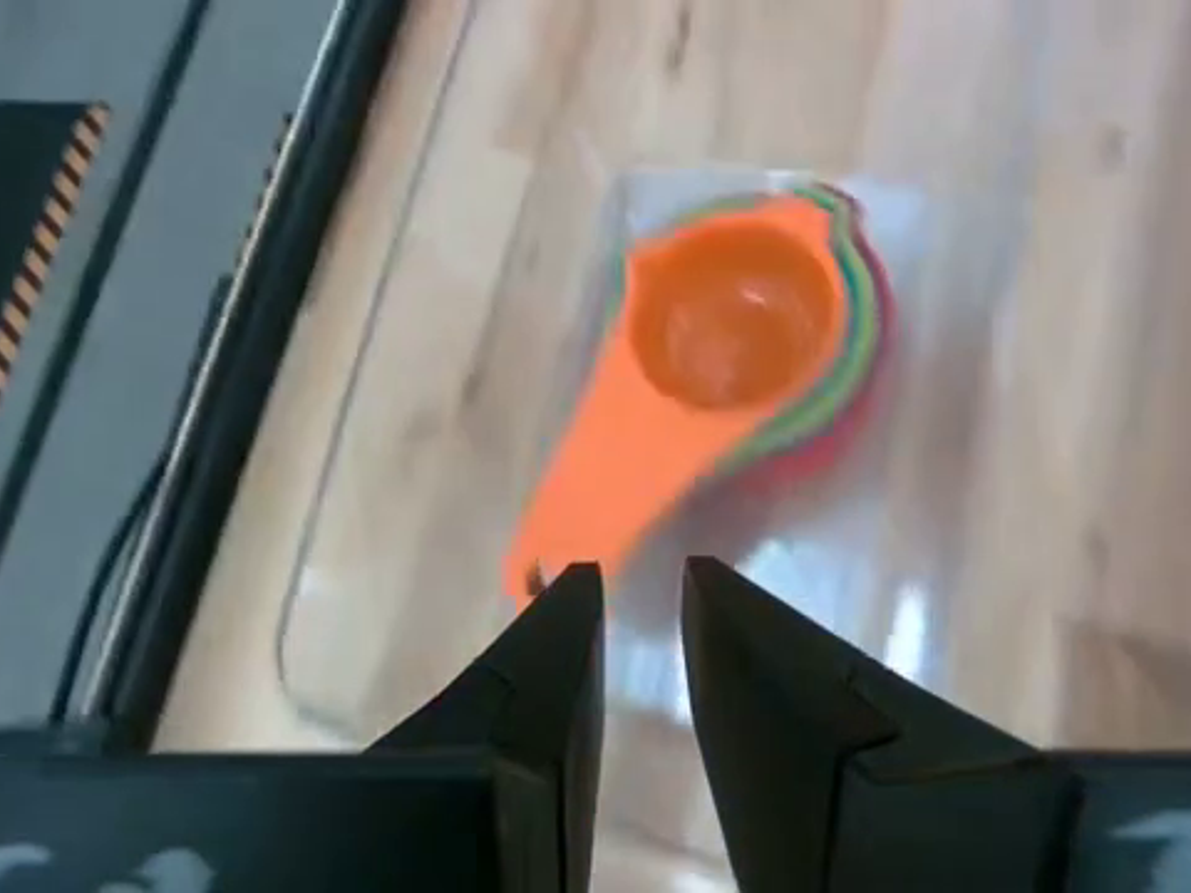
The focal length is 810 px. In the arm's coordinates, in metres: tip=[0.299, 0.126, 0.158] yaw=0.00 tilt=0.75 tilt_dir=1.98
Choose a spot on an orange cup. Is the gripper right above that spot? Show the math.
Orange cup: at (733, 313)
Spot straight below the gripper: (777, 670)
Offset right in the image ≈ 0.002 m
Offset up in the image ≈ 0.095 m
Image right, in the arm's axes = (cos(yaw), sin(yaw)) = (cos(0.00), sin(0.00)) = (1.000, 0.000)
Image up, in the arm's axes = (-sin(yaw), cos(yaw)) = (0.000, 1.000)
Move = offset right × image right + offset up × image up = 0.002 × (1.000, 0.000) + 0.095 × (0.000, 1.000) = (0.002, 0.095) m
Target = tip + move = (0.299, 0.126) + (0.002, 0.095) = (0.301, 0.221) m
Distance to move = √(0.002² + 0.095²) = 0.095 m
Lined up (within 0.02 m)? 0.095 ≥ 0.02, so no
